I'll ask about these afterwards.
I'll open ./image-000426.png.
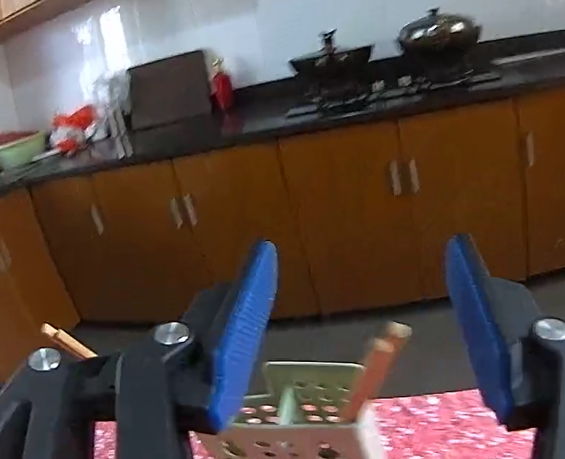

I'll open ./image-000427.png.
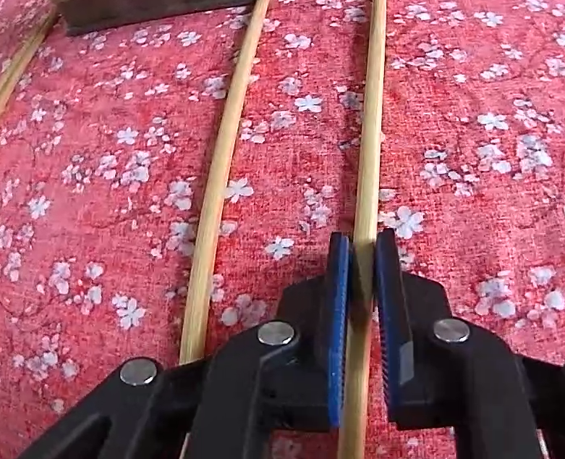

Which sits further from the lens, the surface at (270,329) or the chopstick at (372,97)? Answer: The chopstick at (372,97).
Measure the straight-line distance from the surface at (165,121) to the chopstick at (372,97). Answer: Approx. 0.08 m.
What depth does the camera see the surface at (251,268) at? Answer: Approx. 0.14 m.
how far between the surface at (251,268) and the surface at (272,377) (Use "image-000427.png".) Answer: Approx. 0.07 m.
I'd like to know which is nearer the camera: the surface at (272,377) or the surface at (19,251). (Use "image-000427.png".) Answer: The surface at (272,377).
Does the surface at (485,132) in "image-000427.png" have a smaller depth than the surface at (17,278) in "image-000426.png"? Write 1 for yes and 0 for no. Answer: 1
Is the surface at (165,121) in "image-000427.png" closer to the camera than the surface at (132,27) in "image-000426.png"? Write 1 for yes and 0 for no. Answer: 1
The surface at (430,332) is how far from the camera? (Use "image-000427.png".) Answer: Approx. 0.07 m.
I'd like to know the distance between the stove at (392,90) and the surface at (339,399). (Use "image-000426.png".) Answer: Approx. 1.24 m.
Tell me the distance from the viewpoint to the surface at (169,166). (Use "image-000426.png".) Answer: Approx. 1.49 m.
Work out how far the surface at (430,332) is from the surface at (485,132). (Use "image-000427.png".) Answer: Approx. 0.10 m.
